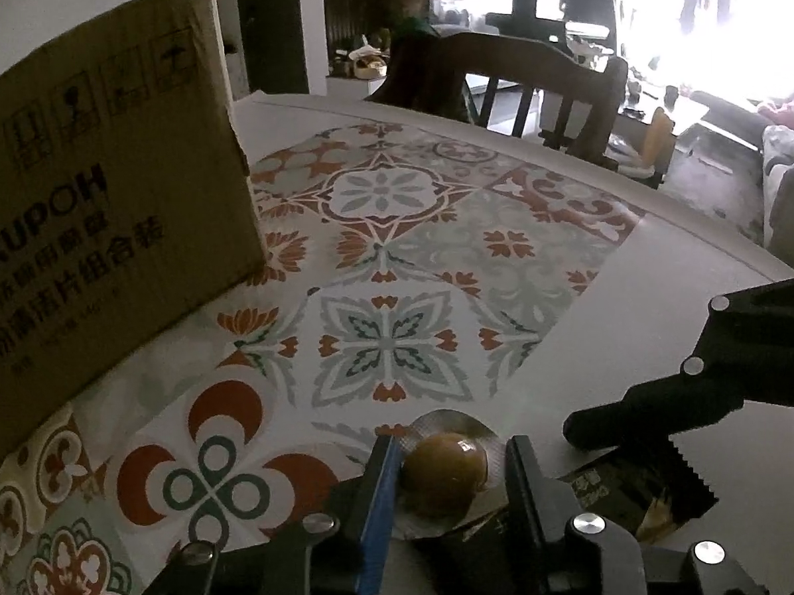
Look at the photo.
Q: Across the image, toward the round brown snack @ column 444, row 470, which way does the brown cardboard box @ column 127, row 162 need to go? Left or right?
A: Right.
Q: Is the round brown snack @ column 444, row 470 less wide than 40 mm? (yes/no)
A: Yes.
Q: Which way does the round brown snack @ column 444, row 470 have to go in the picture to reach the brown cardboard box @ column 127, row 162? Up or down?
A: Up.
